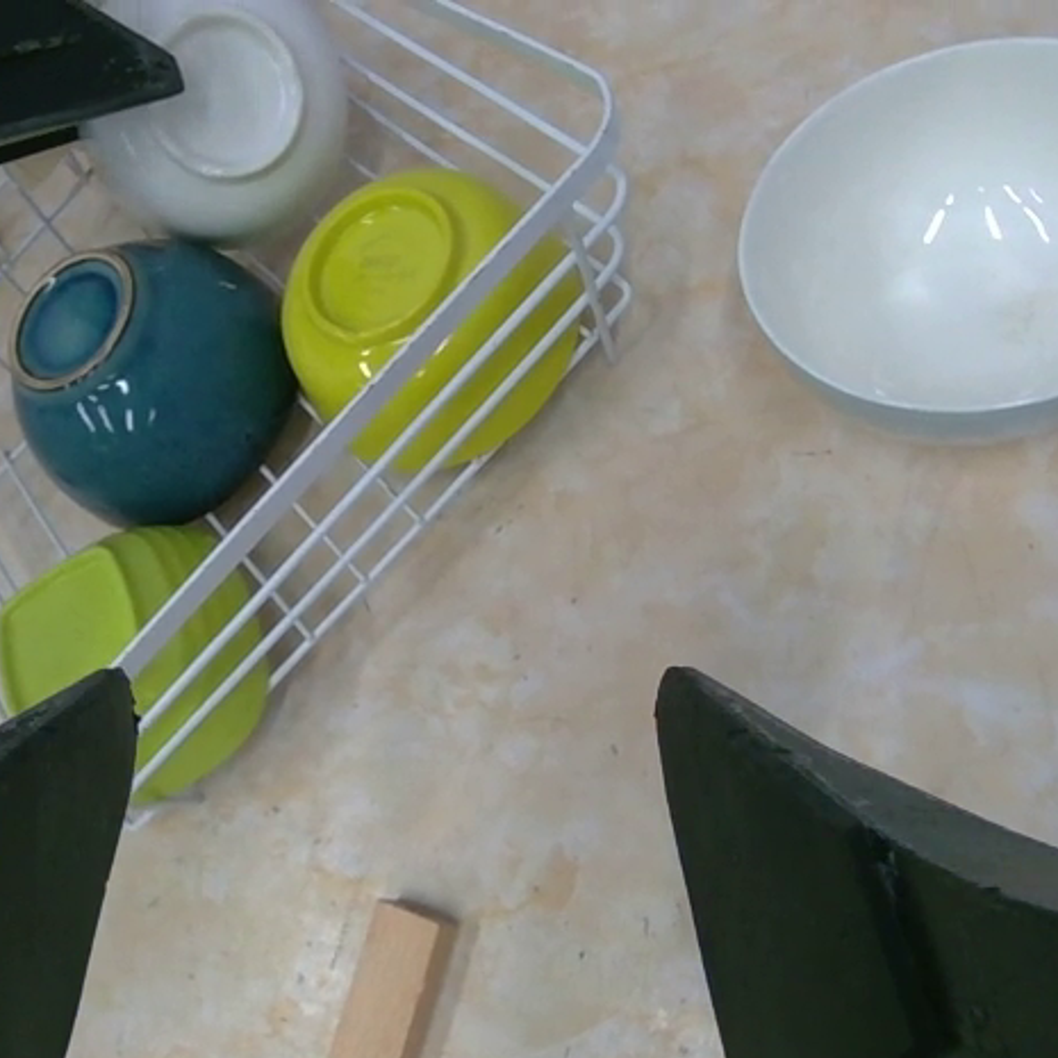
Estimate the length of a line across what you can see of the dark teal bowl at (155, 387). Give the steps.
Actual size ≈ 10.6 cm
Edges: (121, 247), (184, 522)
Apparent size = √((184 − 121)² + (522 − 247)²) = 282 px
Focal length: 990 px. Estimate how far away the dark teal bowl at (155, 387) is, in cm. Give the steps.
Distance = focal length × actual size / apparent size = 990 × 10.6 / 282 = 37.2 cm
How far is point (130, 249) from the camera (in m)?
0.377
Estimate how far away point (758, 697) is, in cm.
31.2
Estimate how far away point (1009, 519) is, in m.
0.296
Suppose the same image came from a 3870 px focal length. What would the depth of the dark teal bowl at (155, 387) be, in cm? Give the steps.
Distance = focal length × actual size / apparent size = 3870 × 10.6 / 282 = 145.5 cm
